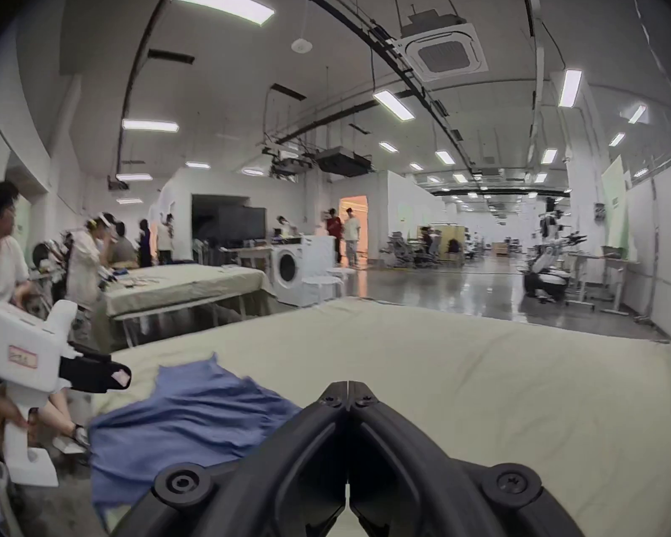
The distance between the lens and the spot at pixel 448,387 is 42 cm.
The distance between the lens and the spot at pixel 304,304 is 279 cm.
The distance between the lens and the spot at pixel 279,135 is 623 cm.
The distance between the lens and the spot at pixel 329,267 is 303 cm.
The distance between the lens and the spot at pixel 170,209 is 527 cm.
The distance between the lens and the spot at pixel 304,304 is 279 cm.
